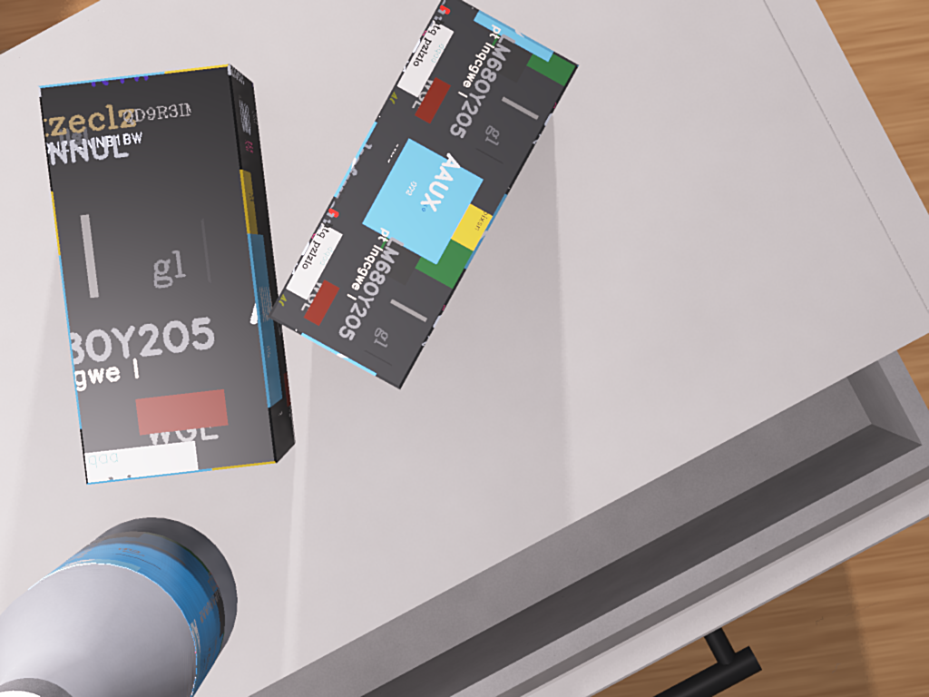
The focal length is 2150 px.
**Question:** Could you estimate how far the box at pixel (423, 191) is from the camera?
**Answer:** ~576 mm

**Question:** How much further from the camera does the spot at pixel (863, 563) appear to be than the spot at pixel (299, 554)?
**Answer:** ~454 mm

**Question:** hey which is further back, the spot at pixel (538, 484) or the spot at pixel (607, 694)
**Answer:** the spot at pixel (607, 694)

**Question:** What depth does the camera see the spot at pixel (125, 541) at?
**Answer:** ~695 mm

